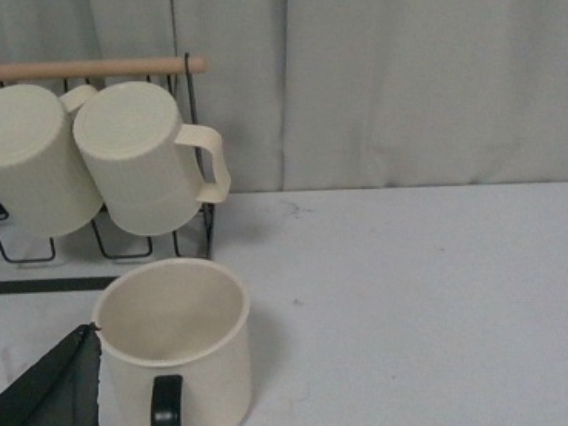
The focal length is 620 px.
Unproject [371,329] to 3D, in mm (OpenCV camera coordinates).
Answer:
(67, 90, 476)

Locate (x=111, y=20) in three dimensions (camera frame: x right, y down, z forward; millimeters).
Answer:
(-146, -163, 509)

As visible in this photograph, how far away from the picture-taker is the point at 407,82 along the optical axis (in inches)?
22.20

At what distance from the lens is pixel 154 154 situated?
0.420m

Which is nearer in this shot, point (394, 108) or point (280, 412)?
point (280, 412)

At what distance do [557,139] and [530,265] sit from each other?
0.153m

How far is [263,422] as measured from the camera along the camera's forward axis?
0.406 m

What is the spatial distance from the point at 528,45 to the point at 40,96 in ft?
1.363

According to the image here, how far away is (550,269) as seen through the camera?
53.4 cm

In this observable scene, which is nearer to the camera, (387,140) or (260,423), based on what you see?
(260,423)

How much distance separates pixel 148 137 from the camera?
419mm

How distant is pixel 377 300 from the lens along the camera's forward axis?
0.503 metres

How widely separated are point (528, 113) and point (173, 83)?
1.122ft

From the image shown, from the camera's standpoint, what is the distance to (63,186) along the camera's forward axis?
1.469 feet

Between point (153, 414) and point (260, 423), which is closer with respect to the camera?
point (153, 414)

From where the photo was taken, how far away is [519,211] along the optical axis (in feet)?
2.008

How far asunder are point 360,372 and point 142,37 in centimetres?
32.7
